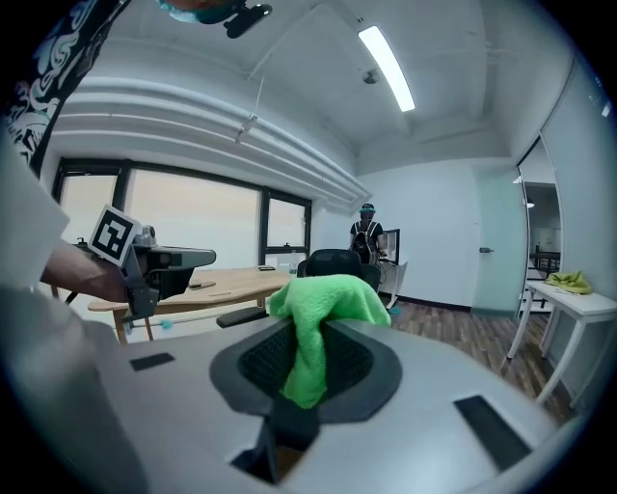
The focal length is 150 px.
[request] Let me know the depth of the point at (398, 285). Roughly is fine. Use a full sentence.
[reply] Seen from the camera, the point at (398, 285) lies at a depth of 2.52 meters.
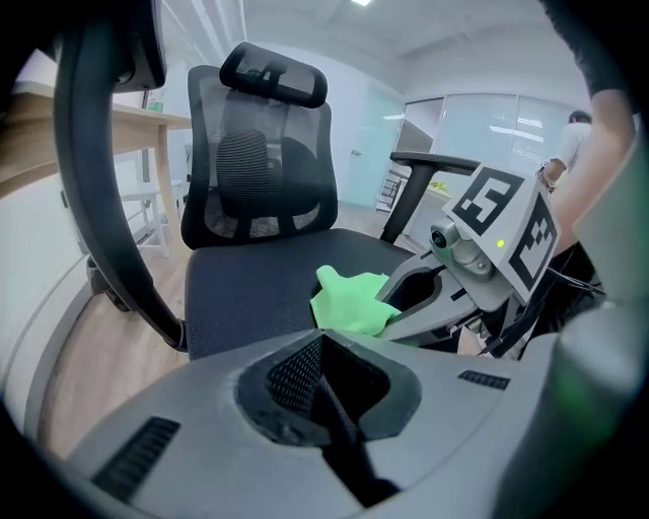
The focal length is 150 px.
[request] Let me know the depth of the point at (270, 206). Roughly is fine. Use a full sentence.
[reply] Seen from the camera, the point at (270, 206) lies at a depth of 0.40 meters.
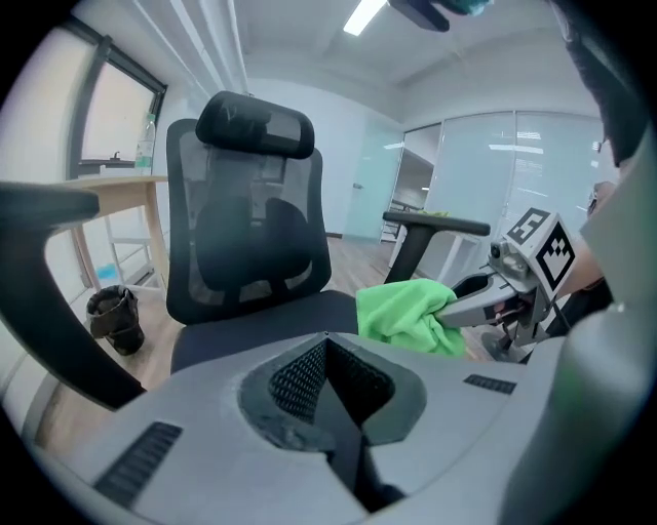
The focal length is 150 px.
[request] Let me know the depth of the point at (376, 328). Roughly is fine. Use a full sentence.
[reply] Seen from the camera, the point at (376, 328) lies at a depth of 0.20 meters.
